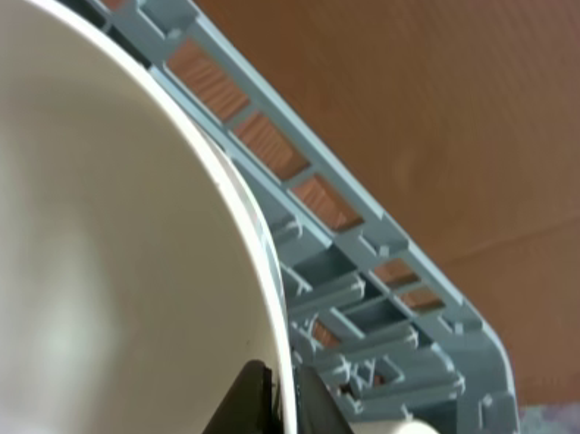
| distance camera to point [451, 305] | 32.7 cm |
| camera range to point [532, 185] | 39.3 cm |
| distance from point [473, 399] to point [331, 115] | 24.4 cm |
| farther item, point [438, 141] vs point [473, 399] | Point [438, 141] |
| point [331, 115] camera depth | 40.7 cm |
